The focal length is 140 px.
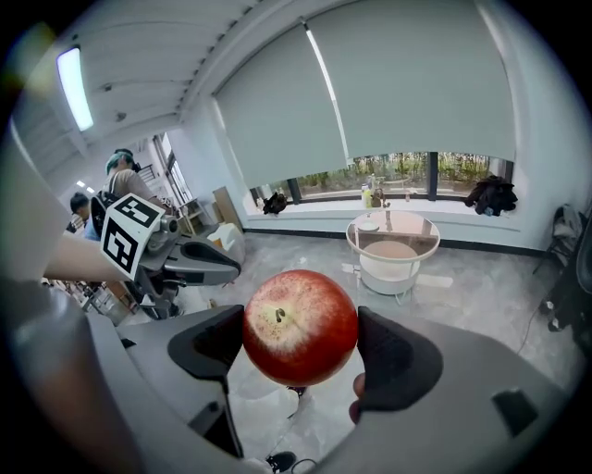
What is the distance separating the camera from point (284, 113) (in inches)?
54.84

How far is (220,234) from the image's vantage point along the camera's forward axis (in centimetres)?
210.6

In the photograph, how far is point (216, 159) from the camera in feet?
7.103

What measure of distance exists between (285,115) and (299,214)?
131.5 cm

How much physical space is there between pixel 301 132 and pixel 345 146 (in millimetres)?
567

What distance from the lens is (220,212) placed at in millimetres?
3172

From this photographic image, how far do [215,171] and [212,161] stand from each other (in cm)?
20.7

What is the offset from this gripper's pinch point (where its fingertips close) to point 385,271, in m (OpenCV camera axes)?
(0.665, 0.202, 0.818)

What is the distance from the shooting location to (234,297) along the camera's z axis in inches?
56.63

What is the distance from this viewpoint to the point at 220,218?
3.287 meters

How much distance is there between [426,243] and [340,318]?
995mm

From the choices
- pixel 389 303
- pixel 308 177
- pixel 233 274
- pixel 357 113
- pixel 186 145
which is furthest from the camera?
pixel 186 145

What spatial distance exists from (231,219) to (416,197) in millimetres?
3320

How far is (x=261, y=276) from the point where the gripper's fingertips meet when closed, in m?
1.656

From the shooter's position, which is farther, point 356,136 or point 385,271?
point 356,136

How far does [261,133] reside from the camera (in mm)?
1702

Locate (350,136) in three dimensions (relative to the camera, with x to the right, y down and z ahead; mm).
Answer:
(566, -1071, 1244)

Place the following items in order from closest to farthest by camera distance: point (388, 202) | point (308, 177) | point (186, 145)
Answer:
point (388, 202)
point (308, 177)
point (186, 145)

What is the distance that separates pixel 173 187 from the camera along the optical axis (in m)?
5.168

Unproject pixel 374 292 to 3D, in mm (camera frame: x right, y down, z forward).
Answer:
(645, 456, 1038)

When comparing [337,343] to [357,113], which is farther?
[357,113]

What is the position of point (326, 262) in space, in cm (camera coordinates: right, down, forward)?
(33.9, 28.1, 153.2)

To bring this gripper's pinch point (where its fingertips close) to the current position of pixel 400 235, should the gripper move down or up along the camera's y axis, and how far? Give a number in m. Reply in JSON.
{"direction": "up", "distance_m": 0.065}

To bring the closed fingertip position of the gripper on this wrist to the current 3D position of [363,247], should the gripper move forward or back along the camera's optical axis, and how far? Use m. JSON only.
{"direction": "forward", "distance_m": 0.724}

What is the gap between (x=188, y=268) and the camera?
157 mm

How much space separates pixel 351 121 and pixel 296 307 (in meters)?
1.729

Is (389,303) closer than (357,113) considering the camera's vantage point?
Yes
